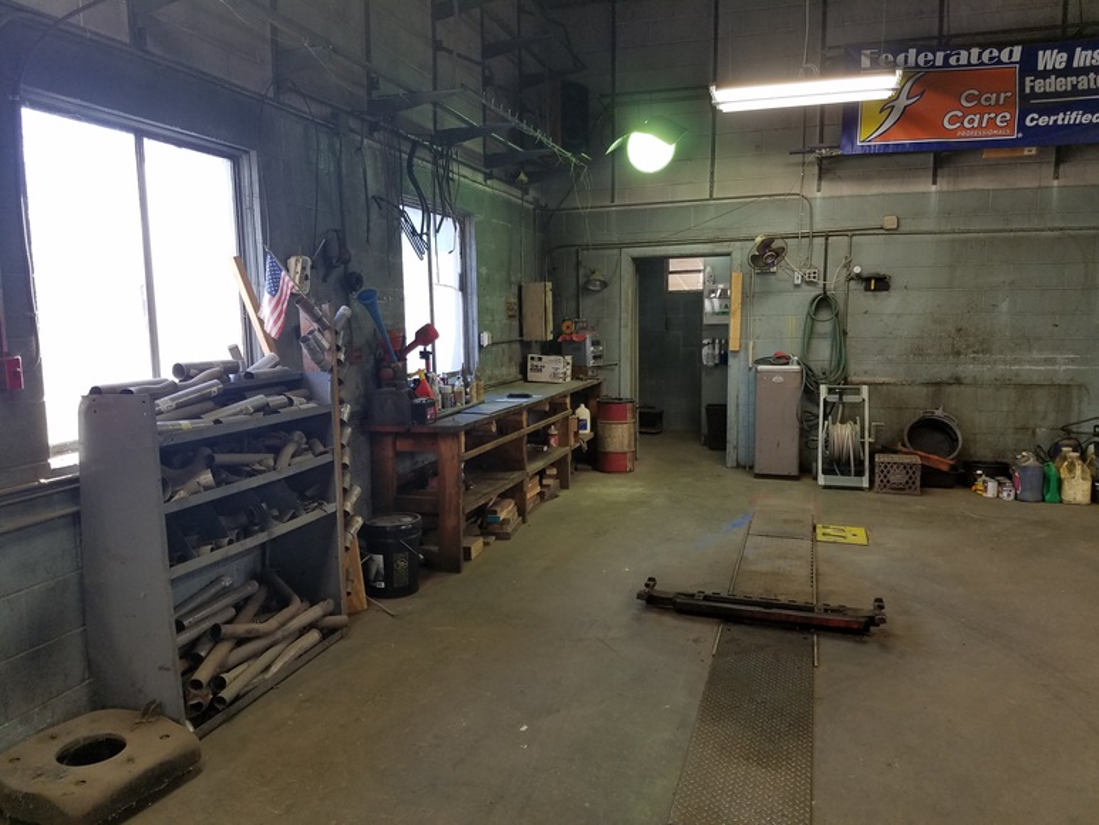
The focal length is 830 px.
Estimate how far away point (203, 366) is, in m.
3.204
